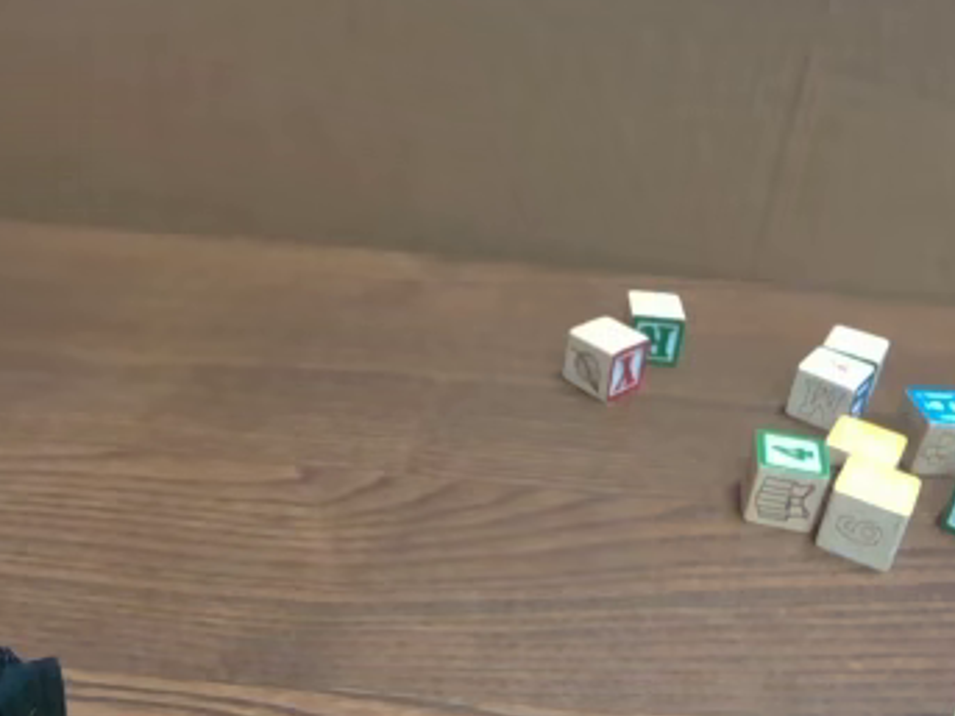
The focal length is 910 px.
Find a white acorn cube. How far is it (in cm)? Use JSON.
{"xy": [605, 346], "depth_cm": 46.0}
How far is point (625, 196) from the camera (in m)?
0.600
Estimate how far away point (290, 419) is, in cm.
43.6
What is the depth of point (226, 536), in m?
0.361
